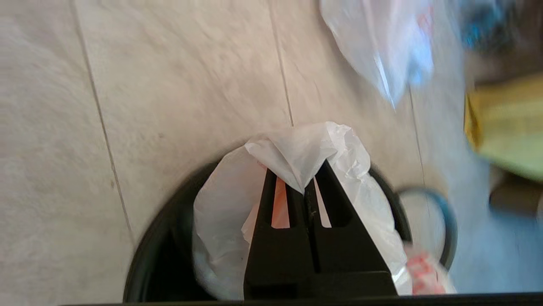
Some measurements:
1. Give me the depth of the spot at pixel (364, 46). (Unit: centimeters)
Measured from the camera, the spot at pixel (364, 46) is 48.2 cm away.
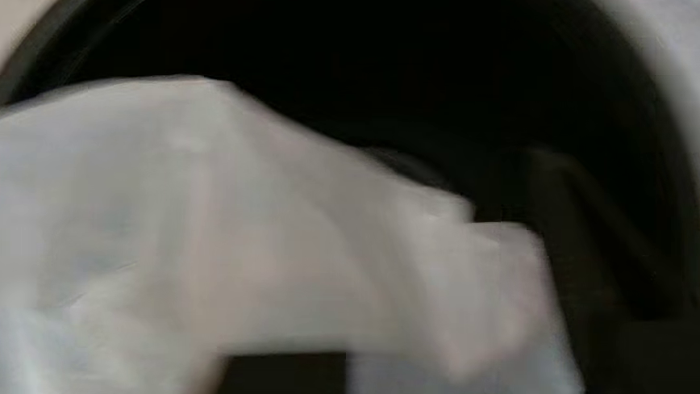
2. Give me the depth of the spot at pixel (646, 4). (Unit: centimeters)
Measured from the camera, the spot at pixel (646, 4) is 48.1 cm away.
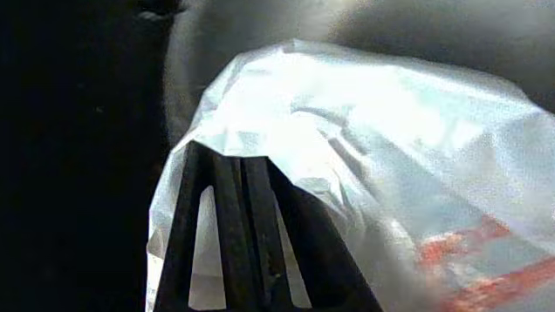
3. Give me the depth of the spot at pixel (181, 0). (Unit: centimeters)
Measured from the camera, the spot at pixel (181, 0) is 21.4 cm away.
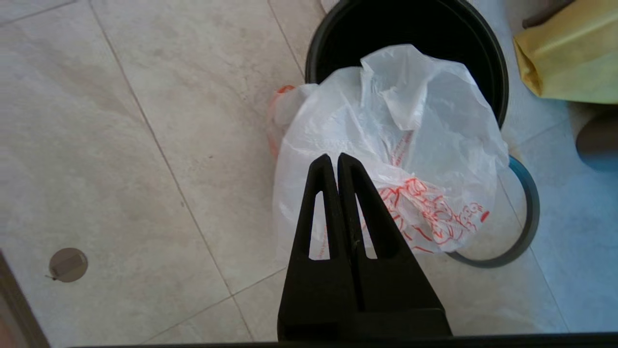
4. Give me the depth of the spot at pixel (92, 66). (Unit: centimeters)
Measured from the camera, the spot at pixel (92, 66) is 56.5 cm away.
